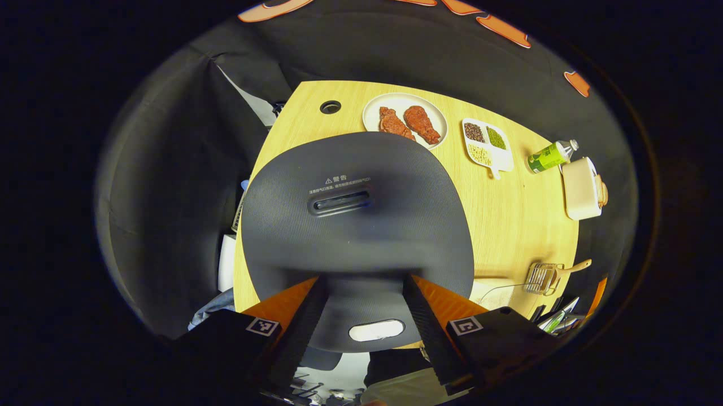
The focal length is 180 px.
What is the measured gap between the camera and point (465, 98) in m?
0.392

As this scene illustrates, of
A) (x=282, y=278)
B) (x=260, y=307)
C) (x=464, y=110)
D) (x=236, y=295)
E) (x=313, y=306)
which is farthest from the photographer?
(x=464, y=110)

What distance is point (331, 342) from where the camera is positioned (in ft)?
0.433

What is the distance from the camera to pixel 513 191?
32.8 centimetres

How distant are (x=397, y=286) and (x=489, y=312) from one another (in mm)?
86

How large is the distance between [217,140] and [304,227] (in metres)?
0.803

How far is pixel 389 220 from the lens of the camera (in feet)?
0.474

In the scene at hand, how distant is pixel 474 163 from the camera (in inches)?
13.53

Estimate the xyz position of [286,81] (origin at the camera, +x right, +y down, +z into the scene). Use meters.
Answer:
(-0.331, -0.621, 0.554)

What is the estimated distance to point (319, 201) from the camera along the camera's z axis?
0.486 feet

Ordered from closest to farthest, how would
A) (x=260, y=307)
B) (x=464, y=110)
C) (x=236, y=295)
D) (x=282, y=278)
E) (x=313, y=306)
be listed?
(x=260, y=307), (x=313, y=306), (x=282, y=278), (x=236, y=295), (x=464, y=110)

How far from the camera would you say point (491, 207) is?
0.321 meters

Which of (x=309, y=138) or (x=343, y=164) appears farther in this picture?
(x=309, y=138)

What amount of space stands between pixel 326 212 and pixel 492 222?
354 mm

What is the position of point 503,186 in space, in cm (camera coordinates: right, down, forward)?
(33.5, -5.5, 33.0)

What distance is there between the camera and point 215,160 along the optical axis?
59.3 cm

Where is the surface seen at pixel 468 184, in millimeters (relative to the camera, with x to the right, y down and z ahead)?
(226, -55, 334)

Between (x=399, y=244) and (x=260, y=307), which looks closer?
(x=260, y=307)

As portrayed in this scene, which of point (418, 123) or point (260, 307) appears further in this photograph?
point (418, 123)

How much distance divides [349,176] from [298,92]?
0.476m

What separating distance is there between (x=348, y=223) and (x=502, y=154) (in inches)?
17.47

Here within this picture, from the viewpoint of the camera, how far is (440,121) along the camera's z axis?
0.354m

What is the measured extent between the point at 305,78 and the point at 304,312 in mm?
723
